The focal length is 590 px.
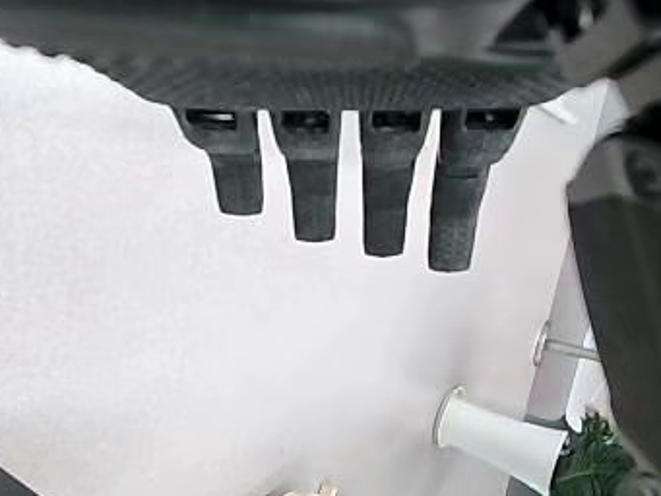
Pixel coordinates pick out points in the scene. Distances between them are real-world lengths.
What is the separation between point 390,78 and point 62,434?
0.93 meters

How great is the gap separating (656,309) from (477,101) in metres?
0.04

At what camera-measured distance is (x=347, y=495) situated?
1.68 meters

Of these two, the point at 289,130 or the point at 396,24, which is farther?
the point at 289,130

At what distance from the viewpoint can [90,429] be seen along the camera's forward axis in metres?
0.89

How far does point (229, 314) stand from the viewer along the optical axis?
1.11 metres

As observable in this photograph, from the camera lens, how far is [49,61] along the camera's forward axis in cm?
73.3

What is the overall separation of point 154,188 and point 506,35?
2.926 ft

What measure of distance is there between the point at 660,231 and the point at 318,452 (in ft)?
5.03

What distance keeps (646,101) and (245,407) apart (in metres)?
1.23

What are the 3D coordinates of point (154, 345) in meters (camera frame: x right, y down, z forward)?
(-0.294, 0.164, 0.972)

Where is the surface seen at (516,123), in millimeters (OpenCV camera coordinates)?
(34, -22, 107)

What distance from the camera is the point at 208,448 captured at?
3.778 ft

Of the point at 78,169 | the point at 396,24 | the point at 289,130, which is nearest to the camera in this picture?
the point at 396,24

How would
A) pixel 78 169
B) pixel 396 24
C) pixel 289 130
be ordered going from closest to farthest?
pixel 396 24
pixel 289 130
pixel 78 169

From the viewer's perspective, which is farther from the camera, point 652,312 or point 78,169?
point 78,169

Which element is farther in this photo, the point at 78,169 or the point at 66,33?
the point at 78,169

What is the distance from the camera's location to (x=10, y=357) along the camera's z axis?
2.501 feet

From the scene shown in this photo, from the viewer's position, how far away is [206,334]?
3.512 ft

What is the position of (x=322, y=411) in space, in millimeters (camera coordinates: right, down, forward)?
(-19, 421, 1474)

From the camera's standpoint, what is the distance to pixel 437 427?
6.986 feet

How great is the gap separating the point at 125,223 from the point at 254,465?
696 millimetres

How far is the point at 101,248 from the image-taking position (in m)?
0.85
